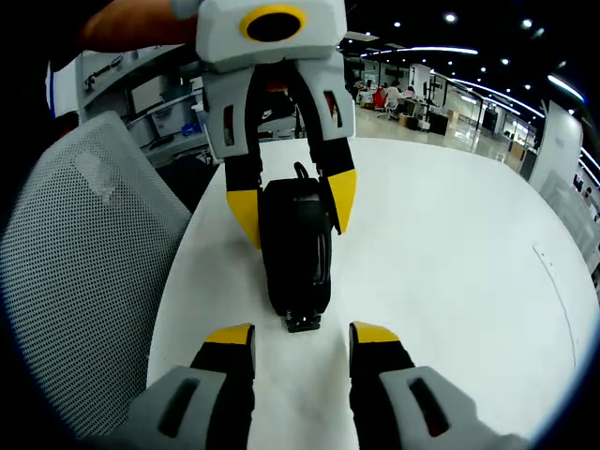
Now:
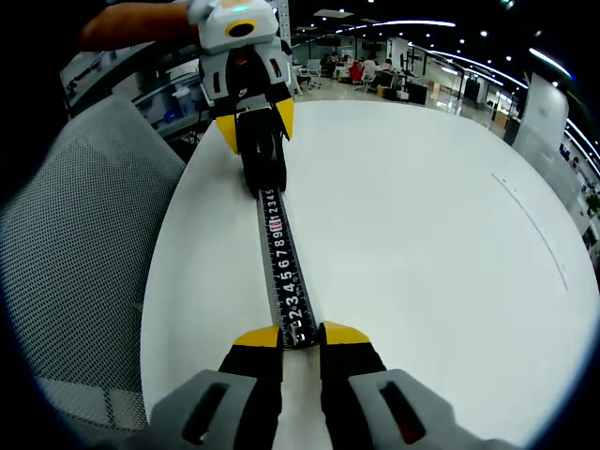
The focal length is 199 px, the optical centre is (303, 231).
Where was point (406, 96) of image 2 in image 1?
[427, 125]
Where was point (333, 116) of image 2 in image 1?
[374, 162]
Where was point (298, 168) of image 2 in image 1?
[342, 255]
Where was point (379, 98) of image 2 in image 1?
[403, 130]
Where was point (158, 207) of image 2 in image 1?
[153, 275]
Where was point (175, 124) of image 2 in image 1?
[193, 139]
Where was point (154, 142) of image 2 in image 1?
[150, 180]
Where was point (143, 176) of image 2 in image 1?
[133, 232]
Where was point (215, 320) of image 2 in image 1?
out of view
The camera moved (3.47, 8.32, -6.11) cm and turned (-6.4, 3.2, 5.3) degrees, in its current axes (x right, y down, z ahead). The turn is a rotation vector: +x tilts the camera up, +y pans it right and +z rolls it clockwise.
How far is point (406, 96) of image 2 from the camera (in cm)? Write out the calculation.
In image 1: (427, 125)
Lens distortion: too large to triangulate
Estimated depth ≈ 331.7 cm
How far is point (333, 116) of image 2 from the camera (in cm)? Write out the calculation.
In image 1: (374, 162)
Lens distortion: too large to triangulate
Estimated depth ≈ 39.9 cm
